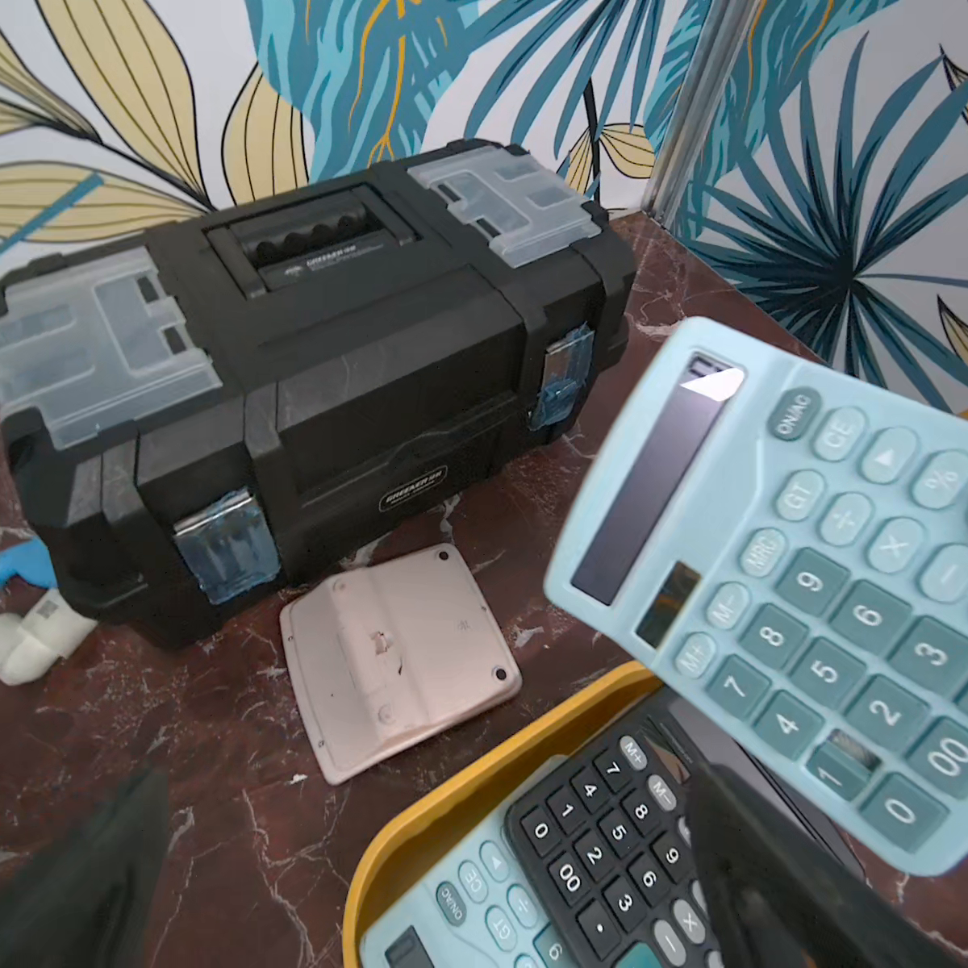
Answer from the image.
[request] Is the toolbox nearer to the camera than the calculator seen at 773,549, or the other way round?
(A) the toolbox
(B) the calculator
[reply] B
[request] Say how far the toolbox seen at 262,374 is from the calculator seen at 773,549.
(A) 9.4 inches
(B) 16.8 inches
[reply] A
